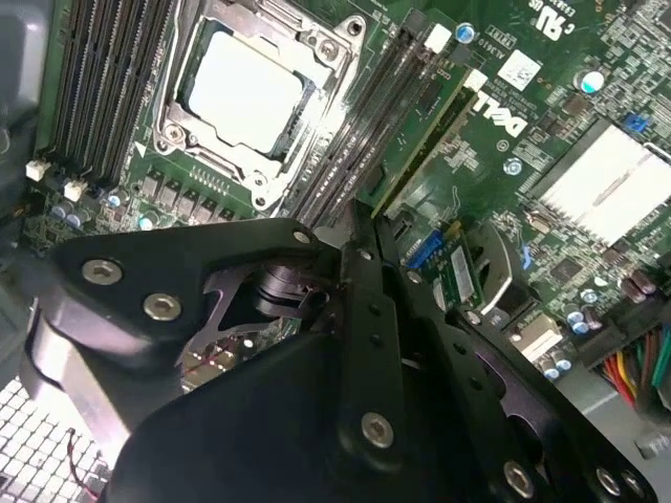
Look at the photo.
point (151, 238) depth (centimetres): 9
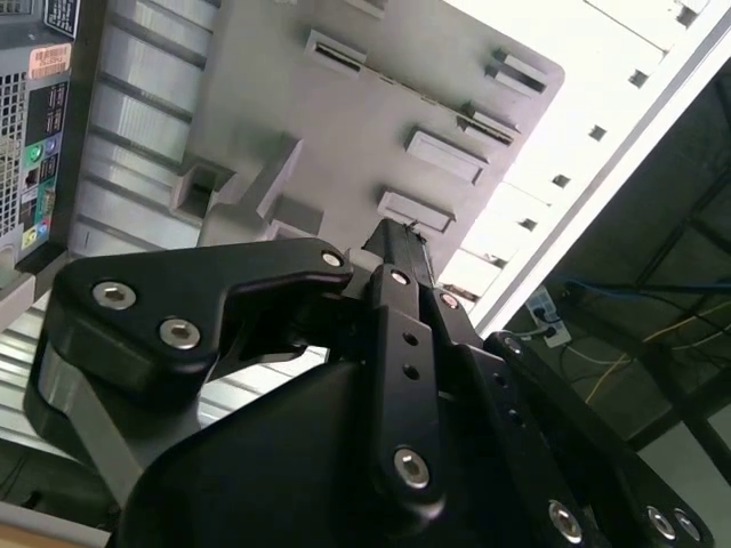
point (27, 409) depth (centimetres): 8
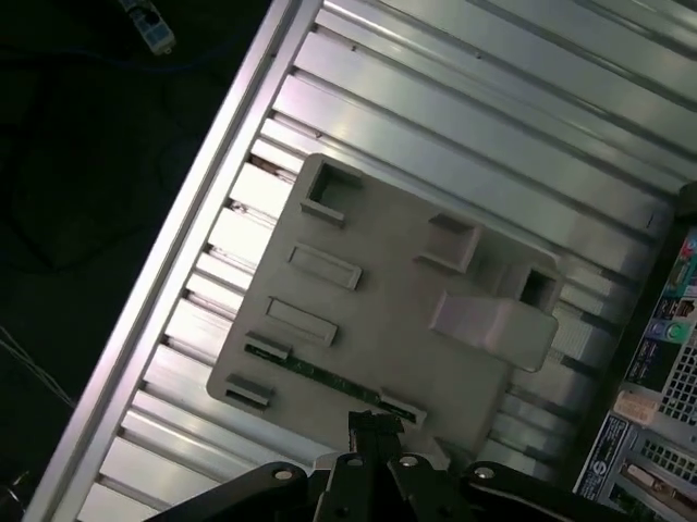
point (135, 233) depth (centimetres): 115
